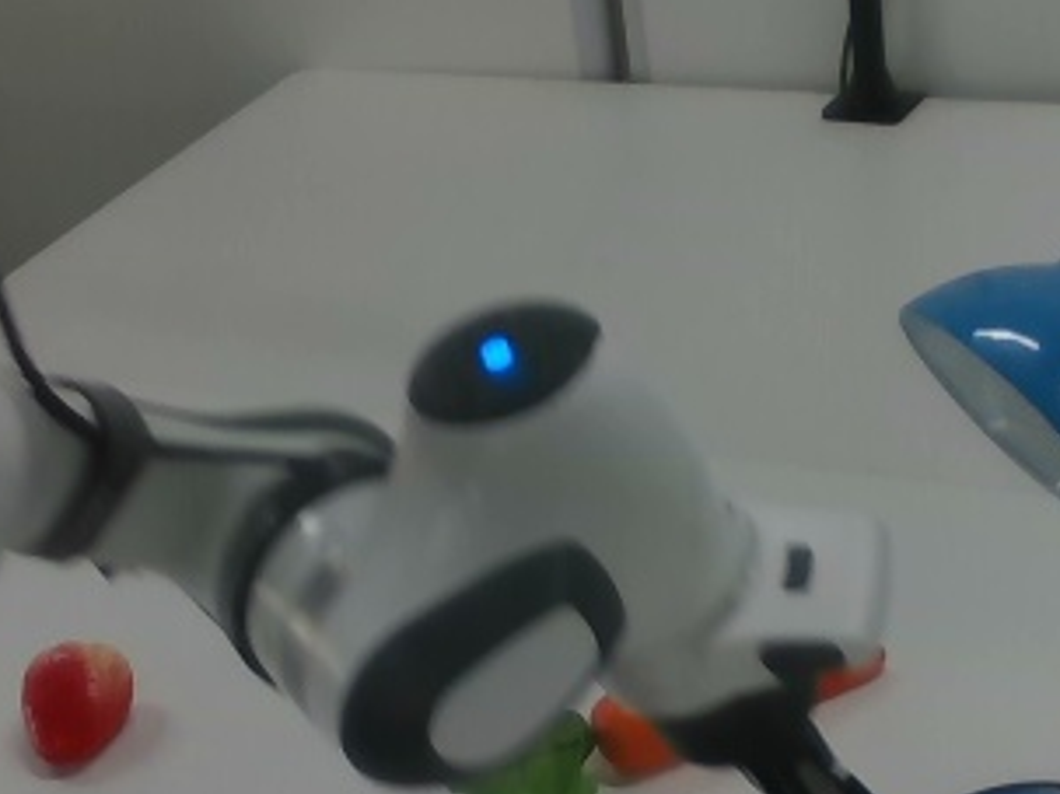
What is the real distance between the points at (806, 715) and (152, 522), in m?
0.28
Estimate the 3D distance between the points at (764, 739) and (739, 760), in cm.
1.4
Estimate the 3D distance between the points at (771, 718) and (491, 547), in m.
0.18
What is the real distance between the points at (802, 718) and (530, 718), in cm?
16.0
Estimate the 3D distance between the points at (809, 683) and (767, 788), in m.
0.06
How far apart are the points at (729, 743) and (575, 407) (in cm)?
19.8
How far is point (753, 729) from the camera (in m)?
0.86
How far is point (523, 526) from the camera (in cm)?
73.2
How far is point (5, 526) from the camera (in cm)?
62.0
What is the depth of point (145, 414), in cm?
76.3
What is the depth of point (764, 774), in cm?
90.4
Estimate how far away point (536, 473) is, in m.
0.72
